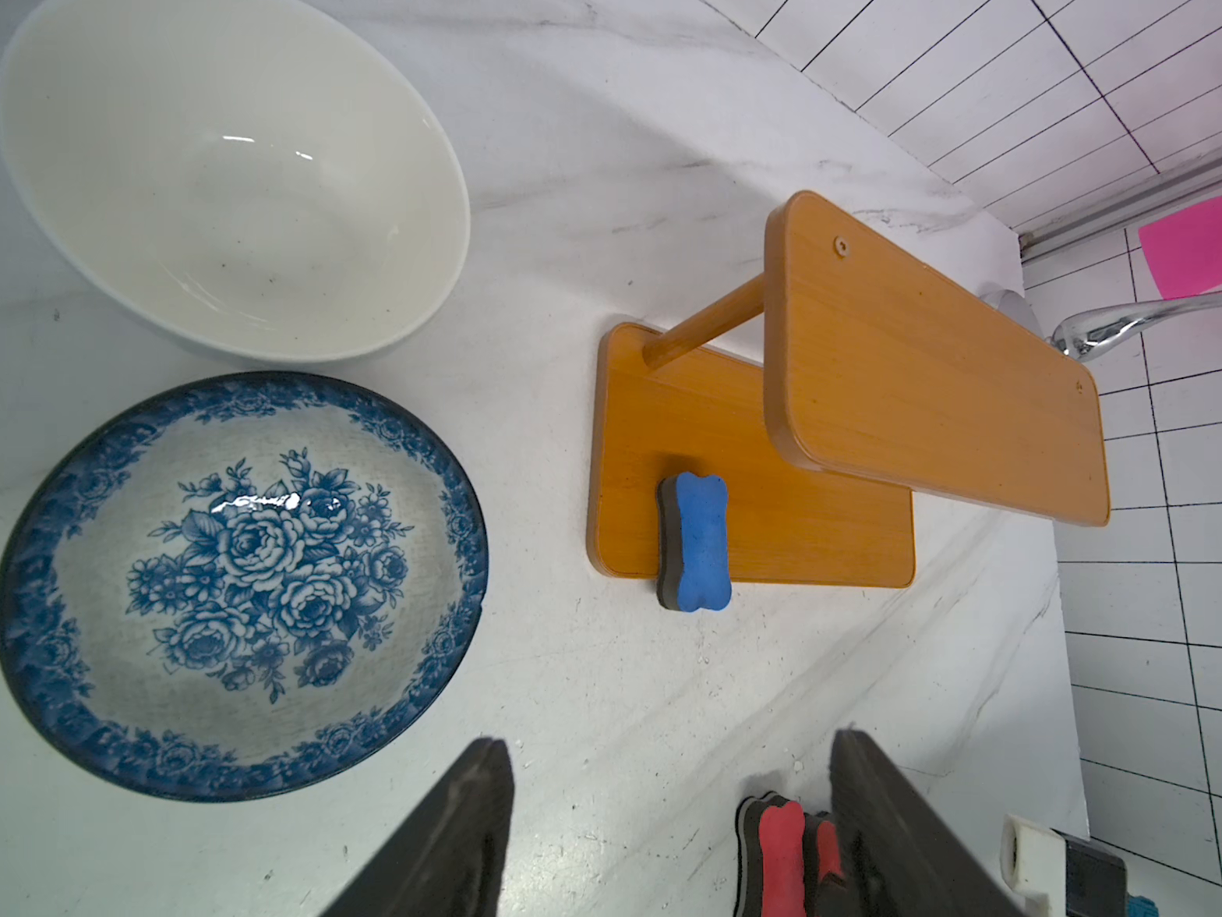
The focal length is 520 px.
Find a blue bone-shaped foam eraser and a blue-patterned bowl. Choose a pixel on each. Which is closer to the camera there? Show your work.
Blue bone-shaped foam eraser: at (695, 498), depth: about 28.5 cm
Blue-patterned bowl: at (243, 573), depth: about 19.0 cm
Compare the depths: 19.0 < 28.5
Answer: blue-patterned bowl
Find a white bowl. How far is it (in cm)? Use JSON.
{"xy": [233, 164], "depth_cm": 20.8}
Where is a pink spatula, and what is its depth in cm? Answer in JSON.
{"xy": [1204, 245], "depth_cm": 50.7}
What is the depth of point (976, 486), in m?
0.24
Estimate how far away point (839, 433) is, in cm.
18.6
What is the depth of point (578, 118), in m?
0.32
